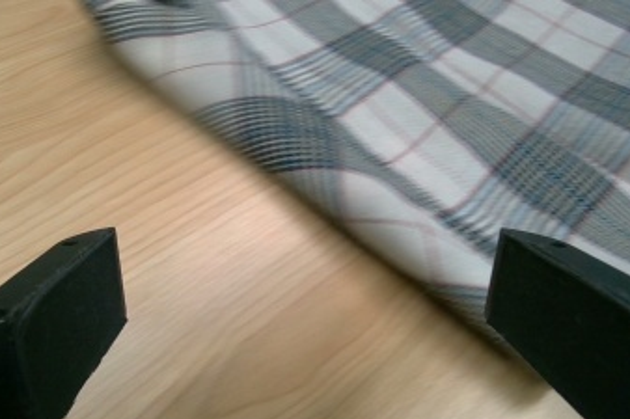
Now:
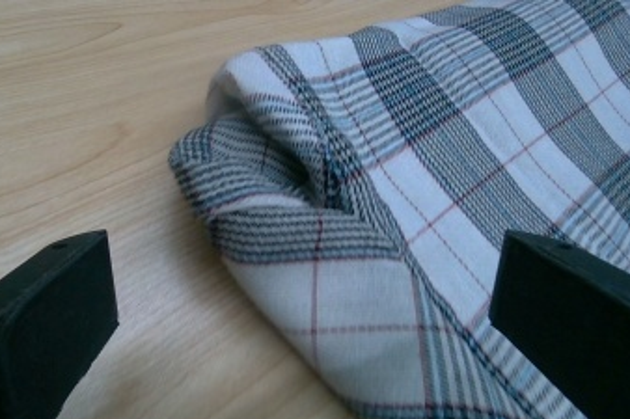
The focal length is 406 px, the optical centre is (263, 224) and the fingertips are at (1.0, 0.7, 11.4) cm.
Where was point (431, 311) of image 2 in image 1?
[245, 56]
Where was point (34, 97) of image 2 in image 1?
out of view
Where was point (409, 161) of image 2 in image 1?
out of view
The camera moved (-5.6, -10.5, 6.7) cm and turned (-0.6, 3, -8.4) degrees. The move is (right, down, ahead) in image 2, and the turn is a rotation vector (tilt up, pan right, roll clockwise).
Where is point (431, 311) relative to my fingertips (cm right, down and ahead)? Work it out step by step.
Match in image 1: (245, 56)
Lens distortion: small
Without the rotation = (245, 56) rotated by (0.6, -3, 8.4) degrees = (249, 48)
Shift in y = 48 - 311 = -263 px
Pixels from centre = 48 - 224 = -176 px
Depth = (focal length * move down - pixels from centre * move ahead) / shift = (406 * (-10.5) - (-176) * 6.7) / (-263) = (-4263 - (-1179.2)) / (-263) = -3083.8 / (-263) = 11.7 cm
Right of the camera = (x - centre x) * depth / focal length = (431 - 263) * 11.7 / 406 = 4.8 cm
Down from the camera = (y - centre y) * depth / focal length = (311 - 224) * 11.7 / 406 = 2.5 cm
From the fingertips = (right, down, depth) - fingertips = (4.8, 2.5, 11.7) - (1.0, 0.7, 11.4) = (3.8, 1.8, 0.3) cm
Is that point where the fingertips would close? no
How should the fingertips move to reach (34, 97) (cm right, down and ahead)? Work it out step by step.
Match in image 1: out of view, so can't triangulate
Depth ~ 15.4 cm
Right of the camera = (x - centre x) * depth / focal length = (34 - 263) * 15.4 / 406 = -8.7 cm
Down from the camera = (y - centre y) * depth / focal length = (97 - 224) * 15.4 / 406 = -4.8 cm
From the fingertips = (right, down, depth) - fingertips = (-8.7, -4.8, 15.4) - (1.0, 0.7, 11.4) = (-9.7, -5.5, 4.0) cm
Is that point where the fingertips would close? no
